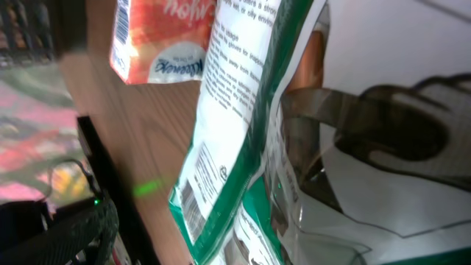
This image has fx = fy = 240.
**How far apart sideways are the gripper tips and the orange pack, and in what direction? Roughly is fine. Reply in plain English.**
35 millimeters to the left, approximately.

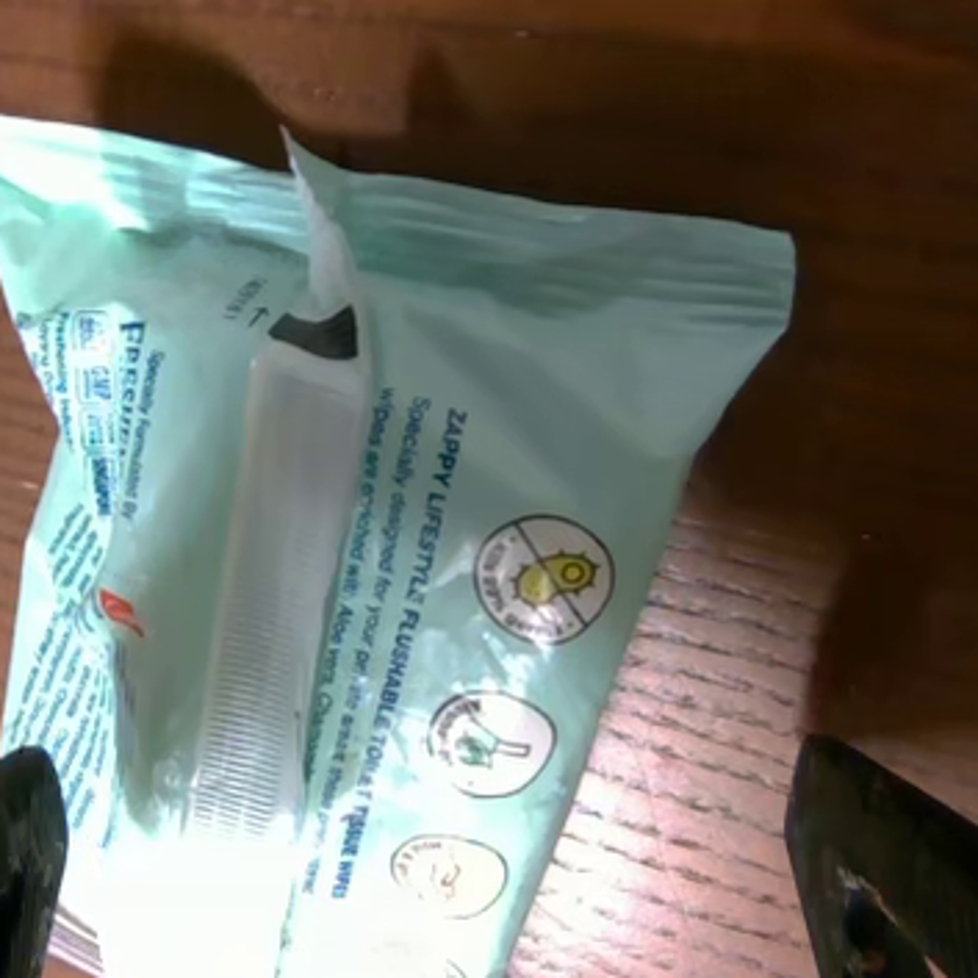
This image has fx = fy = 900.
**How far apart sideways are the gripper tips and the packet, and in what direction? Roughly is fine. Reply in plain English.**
14 millimeters to the right, approximately.

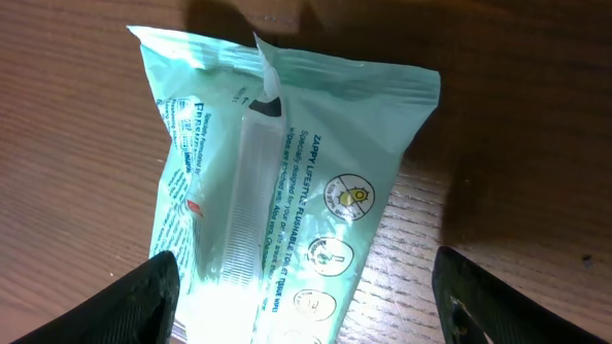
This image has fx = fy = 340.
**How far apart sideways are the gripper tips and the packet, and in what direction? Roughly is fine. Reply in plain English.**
15 millimeters to the right, approximately.

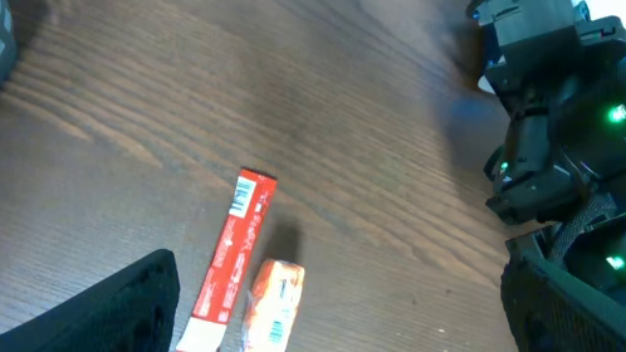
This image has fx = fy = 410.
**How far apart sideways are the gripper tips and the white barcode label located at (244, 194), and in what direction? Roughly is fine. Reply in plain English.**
77 millimeters to the left, approximately.

